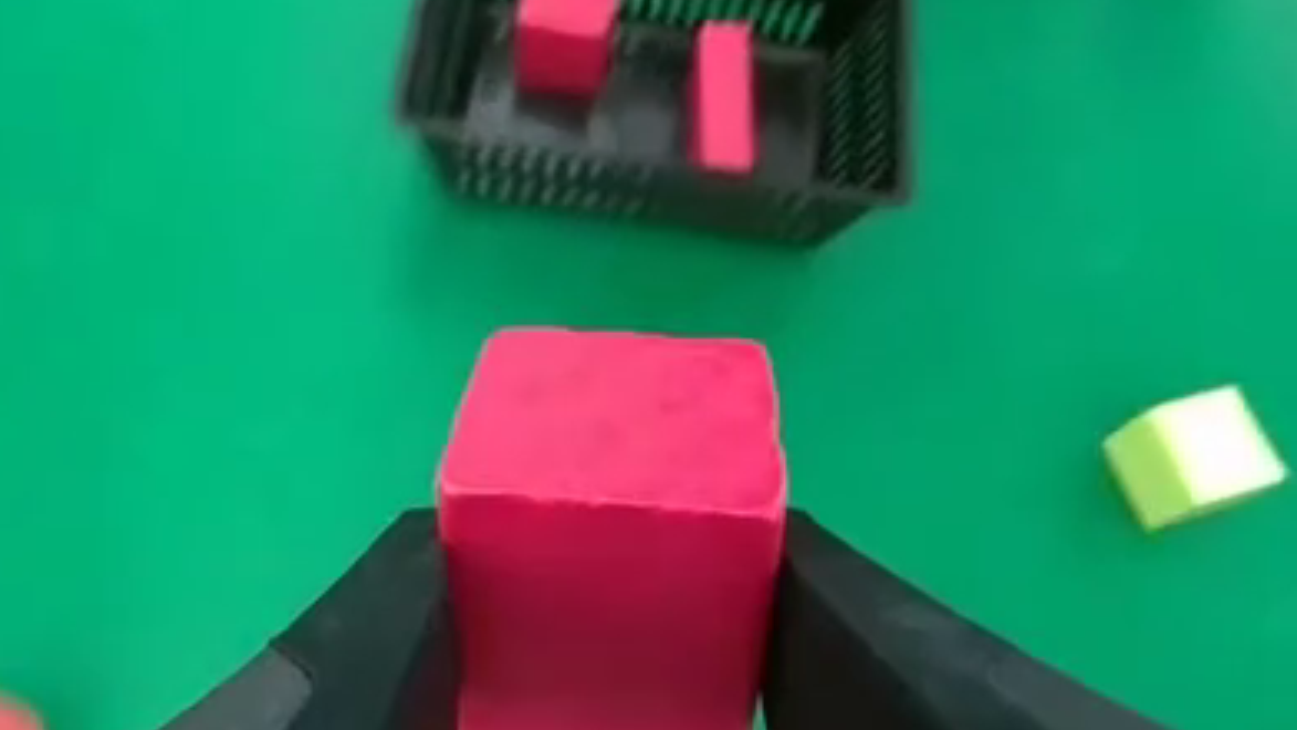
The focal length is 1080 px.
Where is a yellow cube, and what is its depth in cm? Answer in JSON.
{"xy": [1189, 456], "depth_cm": 30.6}
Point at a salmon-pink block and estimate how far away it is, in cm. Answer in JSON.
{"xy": [724, 124], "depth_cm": 33.9}
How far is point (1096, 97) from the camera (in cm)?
39.0
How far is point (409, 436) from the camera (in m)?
0.327
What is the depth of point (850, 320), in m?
0.349
